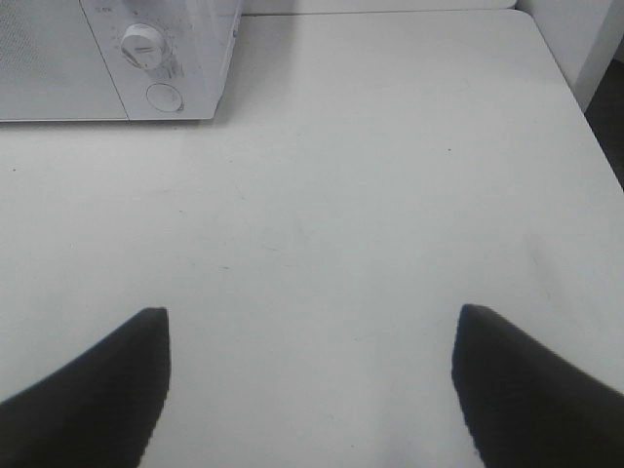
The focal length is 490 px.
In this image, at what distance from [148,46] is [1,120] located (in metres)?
0.216

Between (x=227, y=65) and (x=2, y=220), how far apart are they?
0.286 metres

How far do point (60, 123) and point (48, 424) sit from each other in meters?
0.559

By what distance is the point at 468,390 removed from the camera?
113 mm

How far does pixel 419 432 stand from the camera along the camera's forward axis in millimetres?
332

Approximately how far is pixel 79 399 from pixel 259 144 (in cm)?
45.6

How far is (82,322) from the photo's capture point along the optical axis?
39.6 centimetres

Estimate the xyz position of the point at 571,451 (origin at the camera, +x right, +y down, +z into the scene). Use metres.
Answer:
(0.039, 0.035, 0.074)

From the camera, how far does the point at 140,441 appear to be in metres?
0.102

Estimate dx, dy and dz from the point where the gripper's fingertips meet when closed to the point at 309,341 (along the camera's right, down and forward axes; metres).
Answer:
(-0.002, 0.066, 0.255)

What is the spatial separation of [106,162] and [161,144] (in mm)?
58

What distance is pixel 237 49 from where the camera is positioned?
2.092 ft

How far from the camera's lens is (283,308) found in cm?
39.5

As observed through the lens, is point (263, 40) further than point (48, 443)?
Yes

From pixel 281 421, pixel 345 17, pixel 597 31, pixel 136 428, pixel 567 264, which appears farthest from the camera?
pixel 345 17

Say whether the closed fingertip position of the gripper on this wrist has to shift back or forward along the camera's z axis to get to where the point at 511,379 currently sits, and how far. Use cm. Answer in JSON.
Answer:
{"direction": "back", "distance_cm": 2.7}

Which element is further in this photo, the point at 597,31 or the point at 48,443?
the point at 597,31

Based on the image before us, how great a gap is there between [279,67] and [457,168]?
0.260 meters

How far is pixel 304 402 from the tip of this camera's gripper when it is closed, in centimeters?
24.9

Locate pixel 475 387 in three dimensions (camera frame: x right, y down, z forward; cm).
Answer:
(3.6, 3.8, 10.9)

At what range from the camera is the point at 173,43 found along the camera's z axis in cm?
45.3

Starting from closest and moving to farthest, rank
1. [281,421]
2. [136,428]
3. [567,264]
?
1. [136,428]
2. [281,421]
3. [567,264]

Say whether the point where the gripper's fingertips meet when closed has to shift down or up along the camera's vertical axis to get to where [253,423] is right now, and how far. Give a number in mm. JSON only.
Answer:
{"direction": "down", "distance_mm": 113}

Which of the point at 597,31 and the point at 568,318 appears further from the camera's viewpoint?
the point at 597,31

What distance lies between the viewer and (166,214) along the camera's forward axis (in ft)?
1.522

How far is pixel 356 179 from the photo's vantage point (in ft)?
1.585

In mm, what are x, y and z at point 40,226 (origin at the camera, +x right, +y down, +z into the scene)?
(-254, 11, 461)
